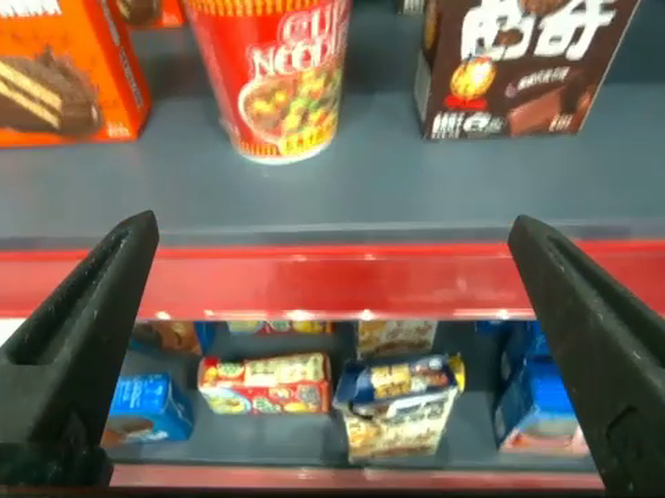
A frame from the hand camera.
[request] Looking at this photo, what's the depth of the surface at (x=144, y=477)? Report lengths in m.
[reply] 0.506 metres.
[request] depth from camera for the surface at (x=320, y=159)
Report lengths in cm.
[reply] 26.0 centimetres.
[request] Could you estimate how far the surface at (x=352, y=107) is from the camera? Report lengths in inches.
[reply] 11.6 inches.
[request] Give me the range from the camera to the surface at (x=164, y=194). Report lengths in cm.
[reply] 24.4 centimetres.
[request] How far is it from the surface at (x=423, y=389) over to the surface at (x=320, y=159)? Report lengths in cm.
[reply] 26.7 centimetres.
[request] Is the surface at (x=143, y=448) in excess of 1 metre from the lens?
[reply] No.
